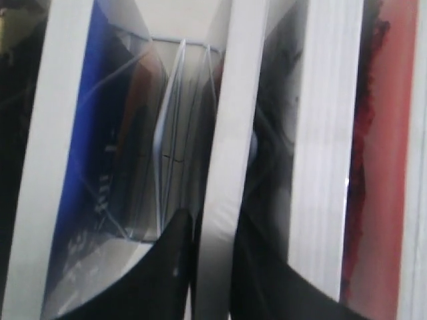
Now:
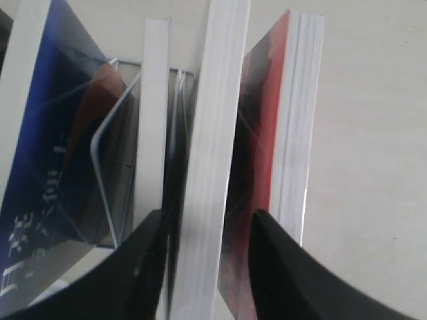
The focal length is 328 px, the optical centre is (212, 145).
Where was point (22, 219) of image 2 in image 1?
[76, 241]
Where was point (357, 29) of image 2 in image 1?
out of view
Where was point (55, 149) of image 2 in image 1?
[107, 148]
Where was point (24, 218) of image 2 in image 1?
[77, 240]
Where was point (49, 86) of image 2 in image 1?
[100, 71]
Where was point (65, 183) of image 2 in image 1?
[115, 187]
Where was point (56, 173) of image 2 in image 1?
[107, 177]
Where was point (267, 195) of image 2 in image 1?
[398, 209]
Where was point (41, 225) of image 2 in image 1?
[93, 243]
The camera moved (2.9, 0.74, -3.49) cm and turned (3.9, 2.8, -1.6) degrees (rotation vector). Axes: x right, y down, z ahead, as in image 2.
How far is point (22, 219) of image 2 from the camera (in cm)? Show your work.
Same point in image 1: (76, 241)
Lens distortion: small
Without the rotation = (76, 241) rotated by (-3.9, -2.8, 1.6) degrees = (50, 264)
Shift in y = 264 - 219 = 45 px
Pixels from centre = 264 - 145 = 119 px
Depth = (focal length × move down - pixels from centre × move ahead) / shift = (328 × 0.74 - 119 × (-3.49)) / 45 = (242.72 - (-415.31)) / 45 = 658.03 / 45 = 14.6 cm
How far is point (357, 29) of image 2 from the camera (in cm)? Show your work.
Same point in image 1: out of view, so can't triangulate
Depth ≈ 38.3 cm
